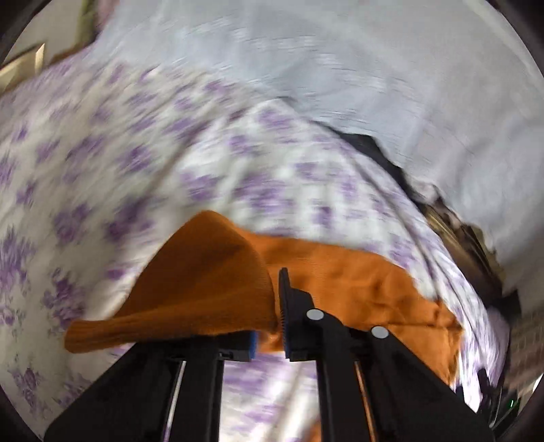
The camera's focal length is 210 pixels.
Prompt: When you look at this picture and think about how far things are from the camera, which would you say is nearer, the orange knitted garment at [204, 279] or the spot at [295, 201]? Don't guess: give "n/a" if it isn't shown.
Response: The nearer one is the orange knitted garment at [204, 279].

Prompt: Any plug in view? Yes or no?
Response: no

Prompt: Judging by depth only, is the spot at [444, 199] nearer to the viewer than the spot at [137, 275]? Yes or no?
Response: no

